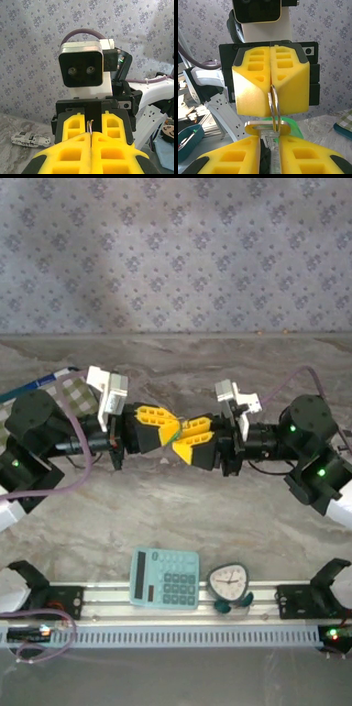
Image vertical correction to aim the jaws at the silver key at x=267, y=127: Up.
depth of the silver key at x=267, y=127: 8 cm.
